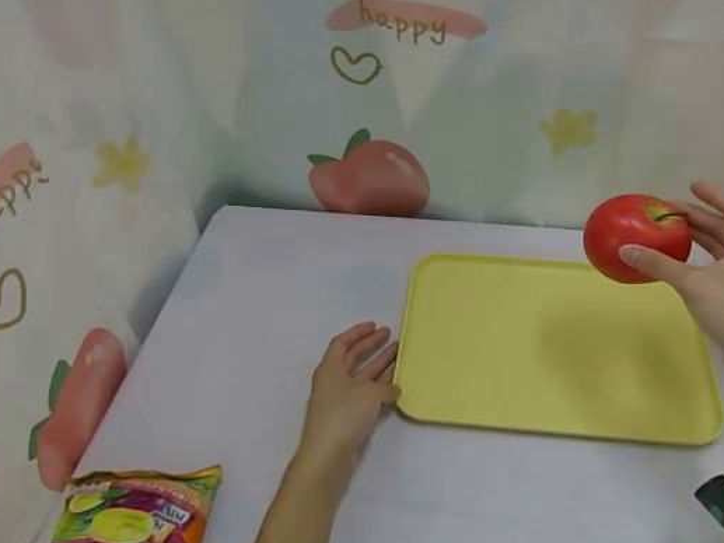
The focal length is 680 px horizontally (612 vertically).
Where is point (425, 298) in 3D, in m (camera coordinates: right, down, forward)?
(0.068, 0.031, 0.724)

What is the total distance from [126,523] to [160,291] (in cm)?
29.0

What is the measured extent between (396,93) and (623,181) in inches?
10.89

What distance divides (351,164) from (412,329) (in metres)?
0.243

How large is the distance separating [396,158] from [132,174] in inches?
11.32

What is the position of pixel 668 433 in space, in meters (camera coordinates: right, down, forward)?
(0.275, 0.160, 0.611)

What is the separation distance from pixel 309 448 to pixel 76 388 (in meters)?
0.237

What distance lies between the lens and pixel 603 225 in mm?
527

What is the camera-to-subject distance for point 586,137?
681 mm

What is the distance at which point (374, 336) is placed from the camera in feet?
2.299

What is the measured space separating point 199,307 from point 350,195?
0.231 meters

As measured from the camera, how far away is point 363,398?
0.606 meters

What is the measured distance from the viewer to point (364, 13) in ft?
2.052

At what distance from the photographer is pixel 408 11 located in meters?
0.604

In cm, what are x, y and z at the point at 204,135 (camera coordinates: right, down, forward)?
(-18.8, -18.2, 81.4)

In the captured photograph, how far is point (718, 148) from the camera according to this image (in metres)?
0.666

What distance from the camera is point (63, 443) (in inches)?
25.52

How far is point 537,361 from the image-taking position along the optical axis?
0.665 metres
